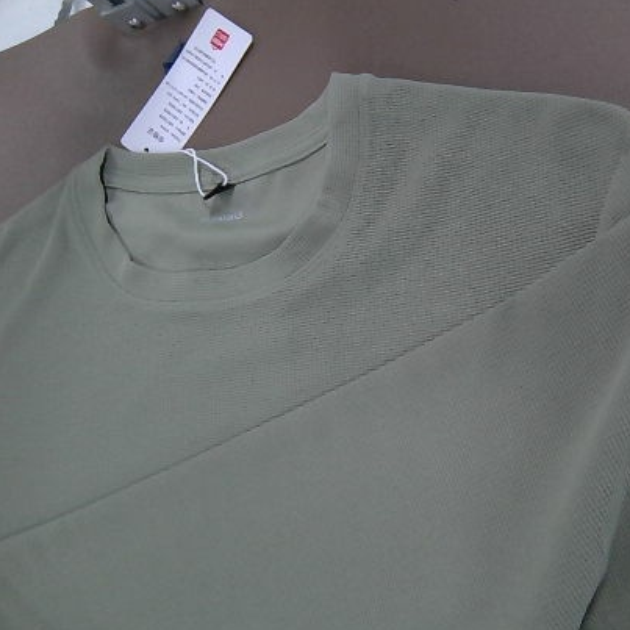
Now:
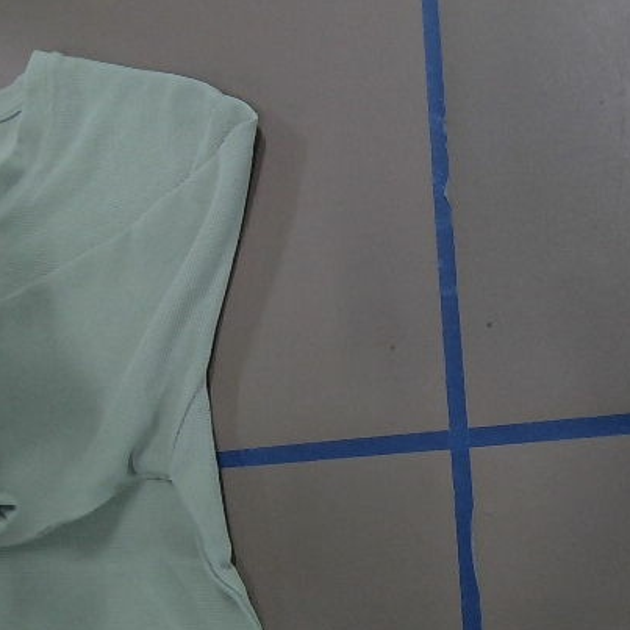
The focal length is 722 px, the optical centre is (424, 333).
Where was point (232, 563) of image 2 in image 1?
out of view
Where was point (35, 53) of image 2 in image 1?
[334, 76]
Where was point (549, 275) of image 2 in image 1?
out of view
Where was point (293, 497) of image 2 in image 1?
out of view
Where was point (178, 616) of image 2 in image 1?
out of view
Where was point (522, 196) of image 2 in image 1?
out of view
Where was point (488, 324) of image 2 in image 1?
out of view
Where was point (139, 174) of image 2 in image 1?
[512, 227]
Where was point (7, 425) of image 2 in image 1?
[357, 566]
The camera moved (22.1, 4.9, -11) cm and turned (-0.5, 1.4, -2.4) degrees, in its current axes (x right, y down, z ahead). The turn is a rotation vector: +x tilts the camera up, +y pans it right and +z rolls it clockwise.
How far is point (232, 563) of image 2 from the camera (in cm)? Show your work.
Match in image 1: out of view, so can't triangulate
Estimated depth: about 39.9 cm
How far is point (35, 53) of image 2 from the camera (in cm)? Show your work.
Match in image 1: (334, 76)
Lens distortion: small
Without the rotation = (334, 76) rotated by (0.5, -1.4, 2.4) degrees = (327, 64)
Shift in x = 327 - 35 = 292 px
Pixels from centre = 327 - 424 = -97 px
Depth = (focal length * move right - pixels from centre * move ahead) / shift = (722 * 22.1 - (-97) * (-11)) / 292 = (15956.2 - 1067) / 292 = 14889.2 / 292 = 51.0 cm
